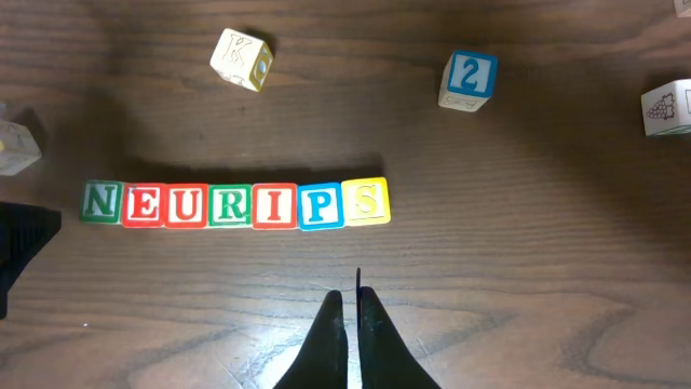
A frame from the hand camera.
- Quick one: depth of the surface at <358, 143>? Measure in inches. A rough figure will do.
- 10 inches
- From where this photo was taken, how far away is the surface at <192, 280>? Measure in inches. A rough figure will do.
- 10 inches
- I'm checking: the surface at <661, 35> further than 6 inches from the camera? Write 1 for yes and 0 for no.
- 1
